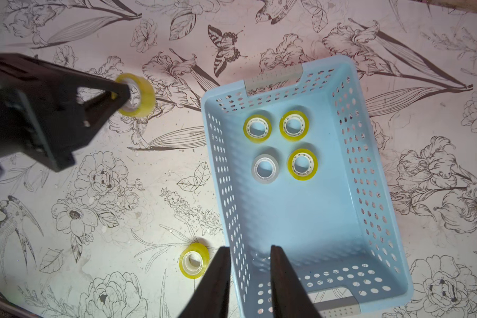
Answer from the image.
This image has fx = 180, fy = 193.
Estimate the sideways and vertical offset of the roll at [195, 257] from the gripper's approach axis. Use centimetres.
9.9 centimetres left / 20.4 centimetres down

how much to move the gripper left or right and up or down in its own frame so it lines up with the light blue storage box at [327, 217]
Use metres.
0.129 metres right / 0.134 metres down

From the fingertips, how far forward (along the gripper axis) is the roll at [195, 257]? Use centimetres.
14.5 centimetres

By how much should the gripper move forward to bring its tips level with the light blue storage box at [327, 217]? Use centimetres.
16.5 centimetres

